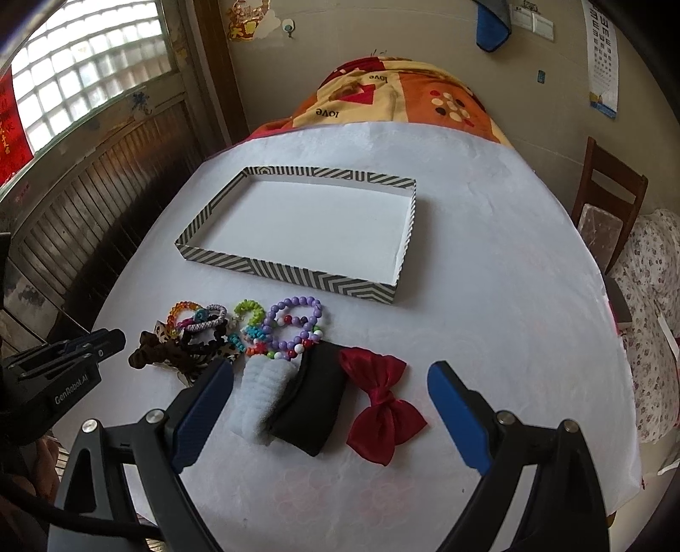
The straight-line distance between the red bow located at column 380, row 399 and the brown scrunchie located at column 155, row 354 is 0.222 metres.
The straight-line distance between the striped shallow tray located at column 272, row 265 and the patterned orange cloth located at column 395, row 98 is 0.525 metres.
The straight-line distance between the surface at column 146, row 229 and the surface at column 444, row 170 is 0.693 metres.
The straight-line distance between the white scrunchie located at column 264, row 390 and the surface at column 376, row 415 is 0.099 metres.
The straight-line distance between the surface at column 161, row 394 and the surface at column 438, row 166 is 0.573 metres.
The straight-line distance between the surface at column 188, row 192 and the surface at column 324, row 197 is 0.323 metres.
